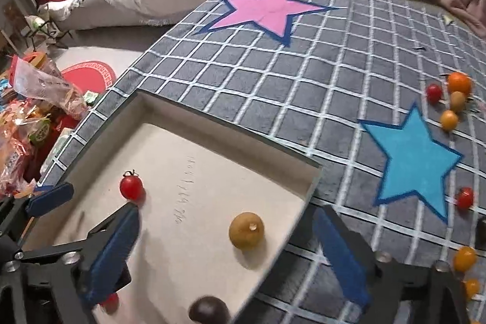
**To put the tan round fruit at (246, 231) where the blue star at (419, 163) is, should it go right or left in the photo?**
right

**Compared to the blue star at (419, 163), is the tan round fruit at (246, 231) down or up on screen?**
down

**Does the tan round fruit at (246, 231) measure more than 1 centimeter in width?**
yes

